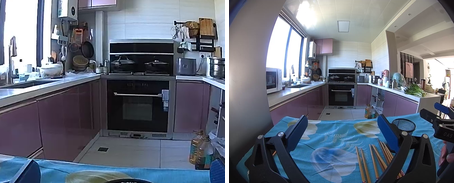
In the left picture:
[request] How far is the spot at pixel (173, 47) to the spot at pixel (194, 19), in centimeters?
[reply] 55.1
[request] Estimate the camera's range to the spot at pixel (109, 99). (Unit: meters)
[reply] 2.590
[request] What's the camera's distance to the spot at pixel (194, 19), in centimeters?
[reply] 273.8
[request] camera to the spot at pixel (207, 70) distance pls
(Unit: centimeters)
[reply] 239.4
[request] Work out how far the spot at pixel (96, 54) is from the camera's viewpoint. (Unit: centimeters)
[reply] 306.7
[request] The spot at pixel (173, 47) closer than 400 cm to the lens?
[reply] yes
